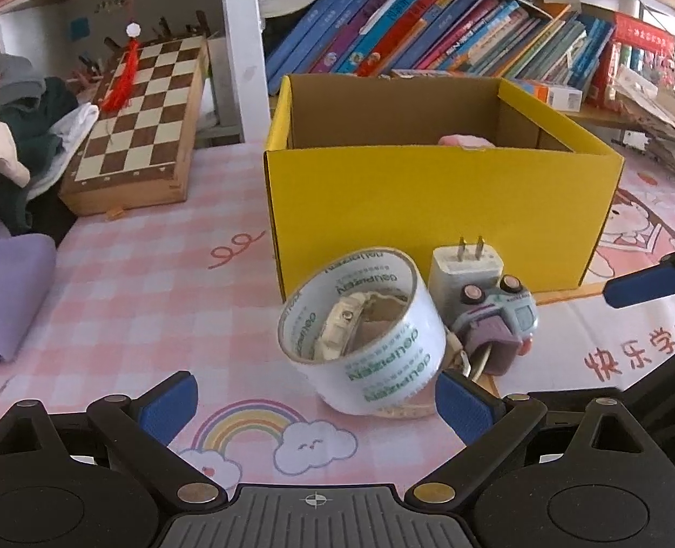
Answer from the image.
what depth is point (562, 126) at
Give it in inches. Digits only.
11.3

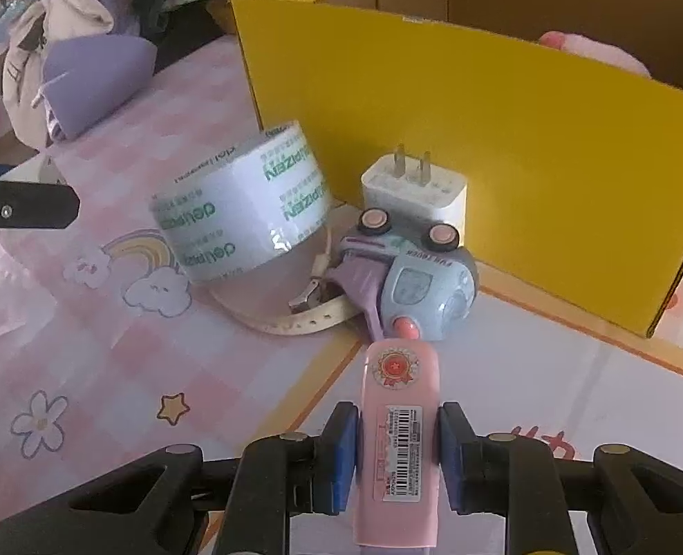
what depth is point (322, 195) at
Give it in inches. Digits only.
9.4

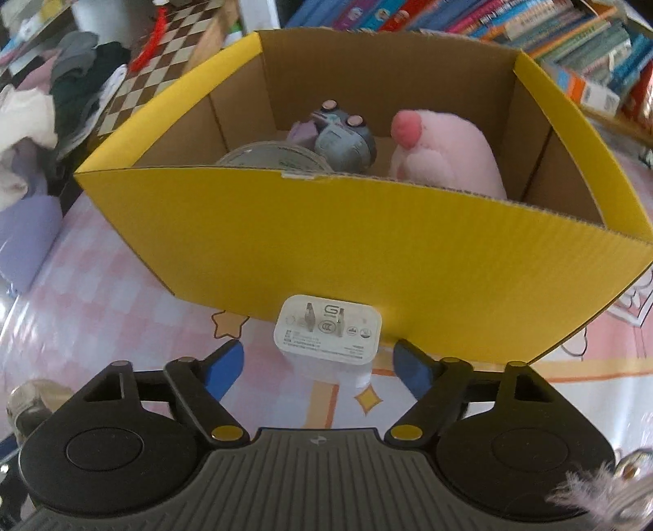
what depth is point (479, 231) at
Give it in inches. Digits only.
2.9

